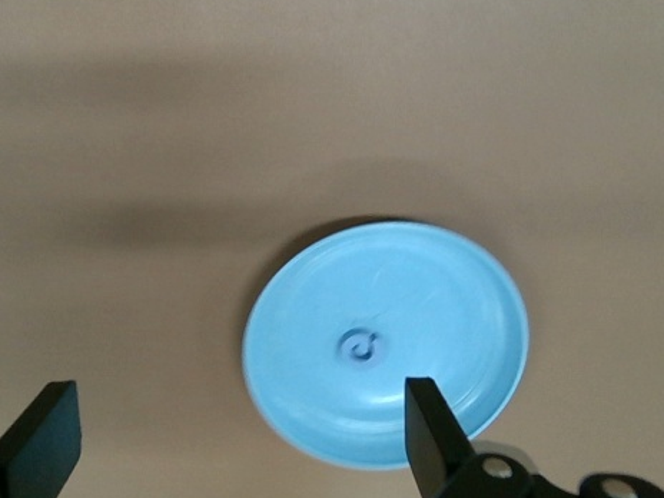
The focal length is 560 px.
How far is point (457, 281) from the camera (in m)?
0.39
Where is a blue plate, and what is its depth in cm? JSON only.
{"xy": [387, 302], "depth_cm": 39.5}
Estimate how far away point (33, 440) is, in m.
0.12
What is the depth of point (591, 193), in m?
0.38
